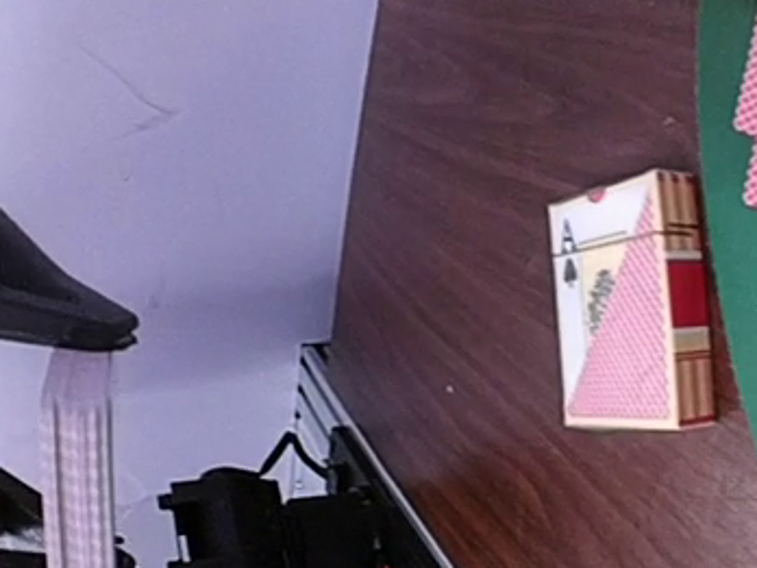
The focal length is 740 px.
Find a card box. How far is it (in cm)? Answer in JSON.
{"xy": [636, 301], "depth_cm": 25.8}
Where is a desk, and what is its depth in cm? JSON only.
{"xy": [494, 70], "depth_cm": 38.6}
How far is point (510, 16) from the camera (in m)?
0.371
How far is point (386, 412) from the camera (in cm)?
50.9
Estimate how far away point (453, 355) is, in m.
0.422
